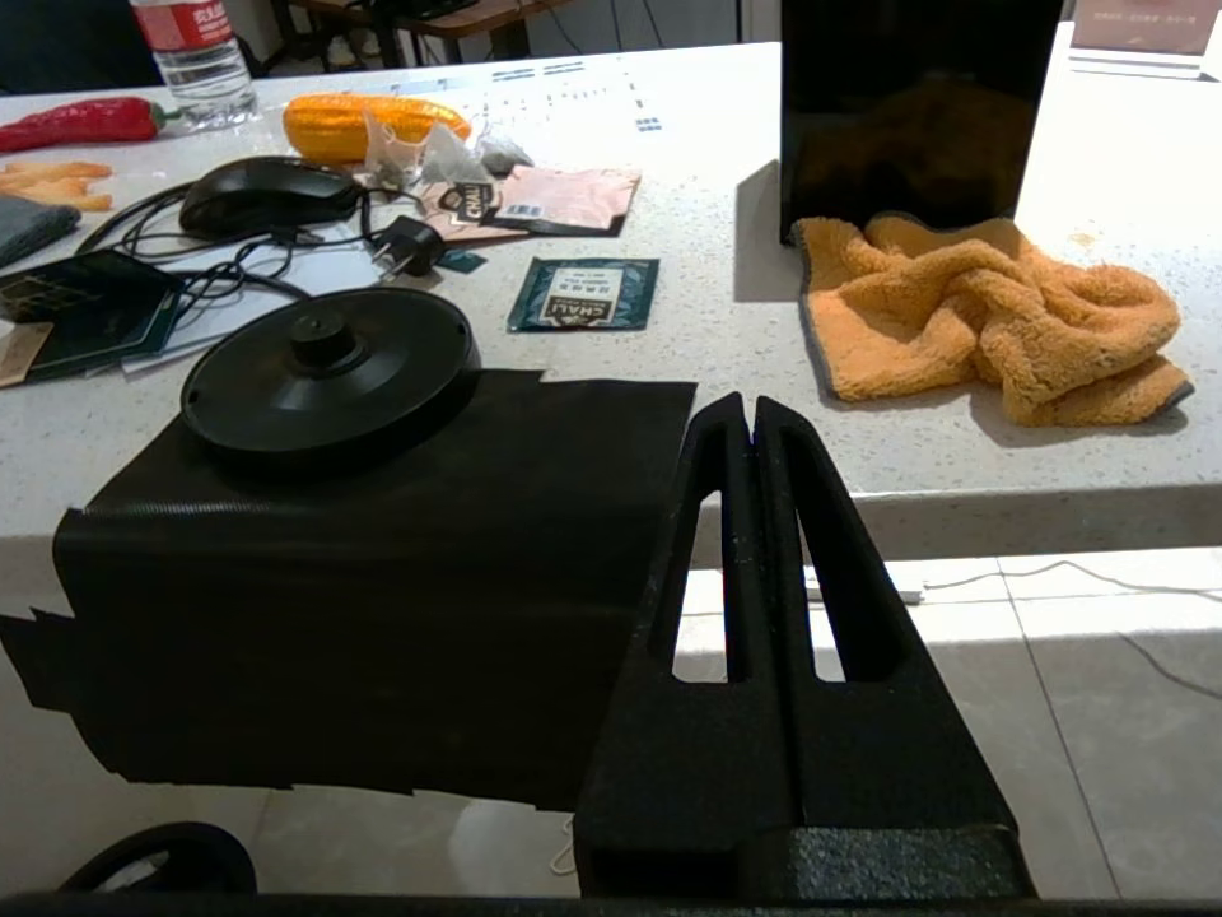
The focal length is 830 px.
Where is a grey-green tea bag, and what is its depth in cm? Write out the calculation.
Pixel: (583, 291)
Edges: (519, 294), (652, 294)
Apparent size = 652 - 519 = 133 px
True size ~ 7.2 cm
Depth = focal length * true size / apparent size = 830 * 7.2 / 133 = 44.9 cm
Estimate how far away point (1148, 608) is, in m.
1.31
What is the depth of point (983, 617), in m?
1.32
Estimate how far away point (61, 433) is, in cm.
38.9
